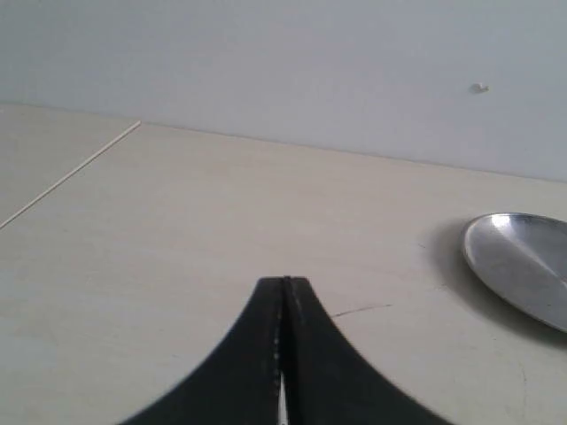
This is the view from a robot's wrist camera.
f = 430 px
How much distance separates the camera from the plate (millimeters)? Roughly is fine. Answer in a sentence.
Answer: It's 467 mm away.
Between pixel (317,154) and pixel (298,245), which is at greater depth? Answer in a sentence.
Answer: I think pixel (317,154).
